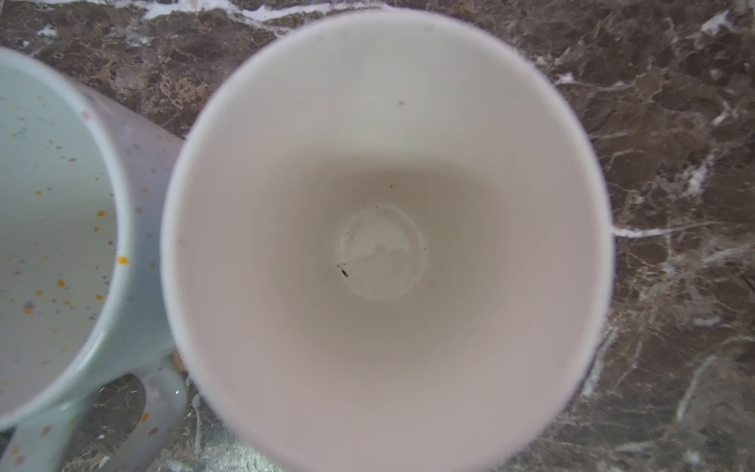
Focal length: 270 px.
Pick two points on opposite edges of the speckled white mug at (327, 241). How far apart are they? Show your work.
Actual span ≈ 8.3 cm
Endpoints: (161, 241), (612, 241)
Span in the image = 612 - 161 = 451 px
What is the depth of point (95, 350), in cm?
6.2
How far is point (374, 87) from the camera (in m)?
0.061
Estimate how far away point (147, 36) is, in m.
0.173
